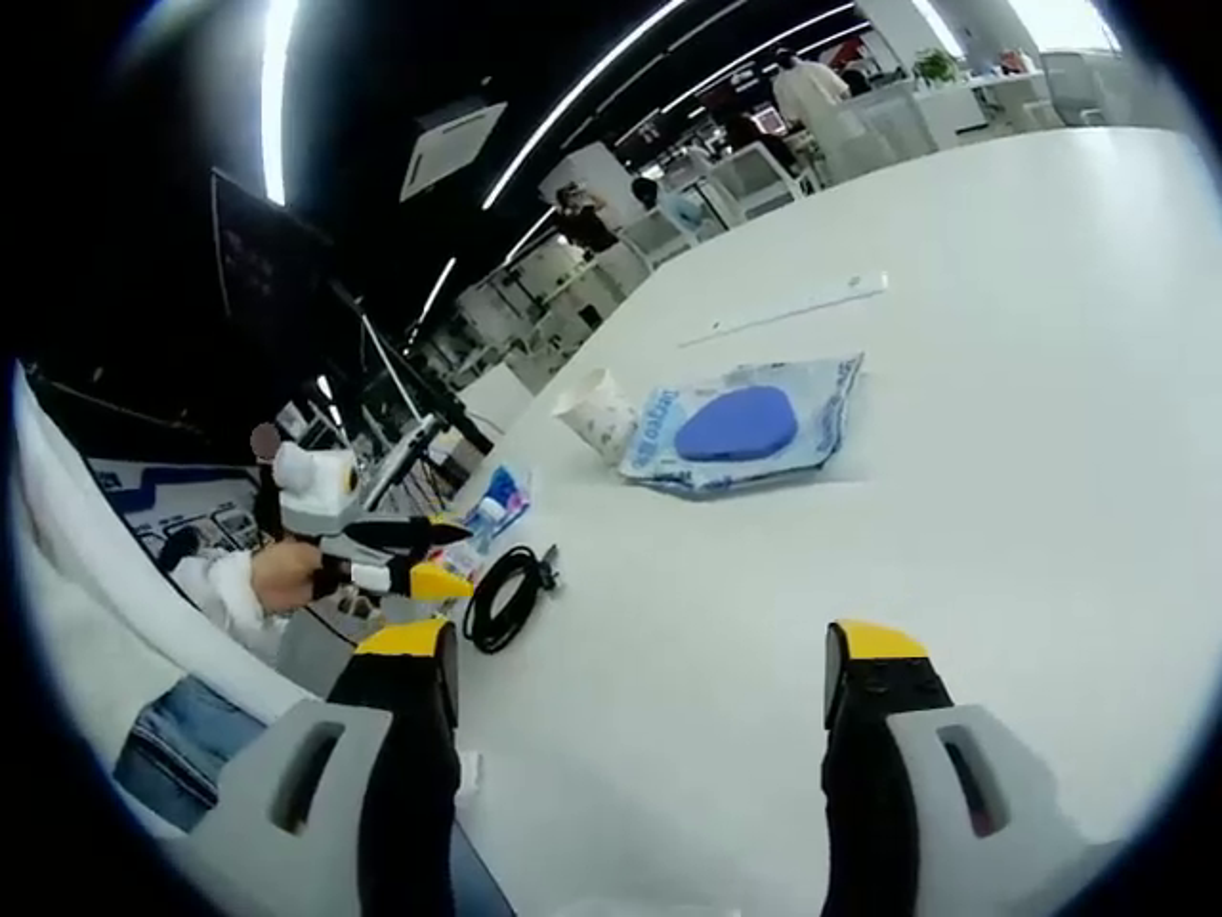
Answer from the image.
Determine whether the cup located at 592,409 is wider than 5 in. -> No.
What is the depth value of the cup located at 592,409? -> About 0.374 m.
